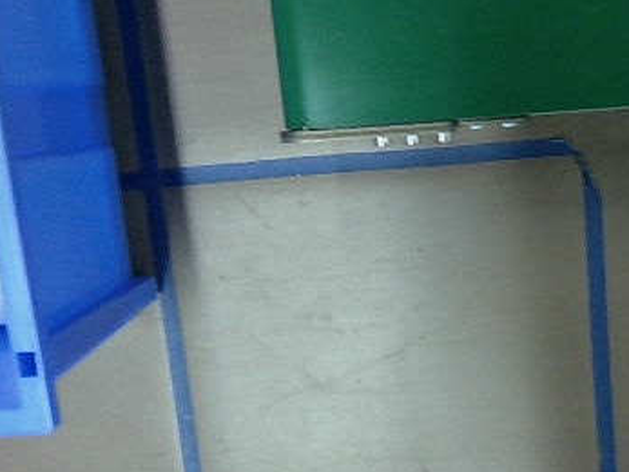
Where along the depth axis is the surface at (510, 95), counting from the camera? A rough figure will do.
Around 37 cm
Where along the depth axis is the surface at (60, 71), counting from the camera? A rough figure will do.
Around 41 cm
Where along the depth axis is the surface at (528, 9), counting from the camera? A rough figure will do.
Around 37 cm
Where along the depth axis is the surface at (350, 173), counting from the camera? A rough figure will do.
Around 46 cm
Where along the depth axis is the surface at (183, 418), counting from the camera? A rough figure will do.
Around 50 cm
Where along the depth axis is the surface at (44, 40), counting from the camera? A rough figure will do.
Around 40 cm
